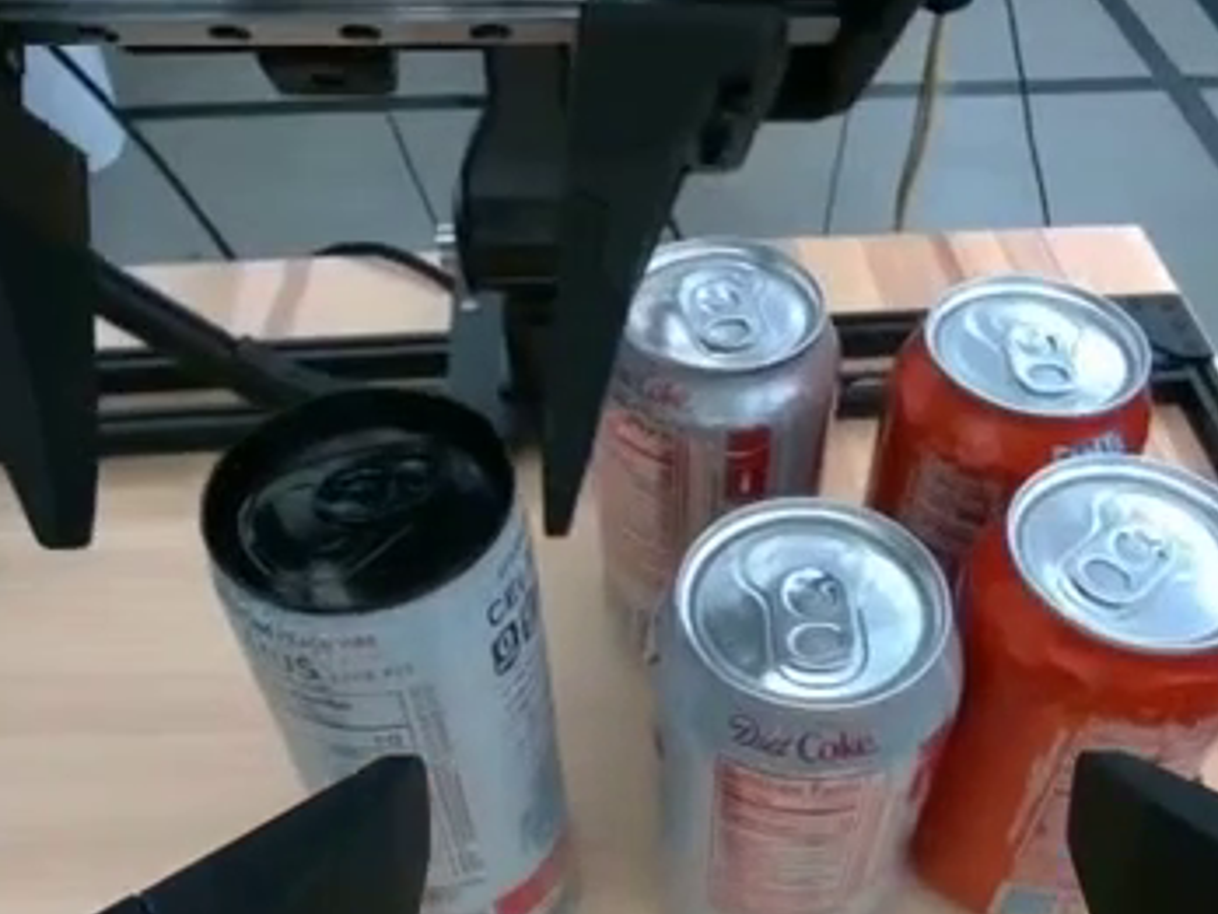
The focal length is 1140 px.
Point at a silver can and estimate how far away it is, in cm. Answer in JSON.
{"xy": [810, 646], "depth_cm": 22.6}
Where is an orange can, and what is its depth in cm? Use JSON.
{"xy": [1020, 376], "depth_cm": 28.0}
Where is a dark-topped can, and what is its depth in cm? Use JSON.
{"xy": [358, 516], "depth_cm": 20.3}
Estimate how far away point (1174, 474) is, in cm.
25.6
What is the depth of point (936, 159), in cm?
245.7
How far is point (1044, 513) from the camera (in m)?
0.252
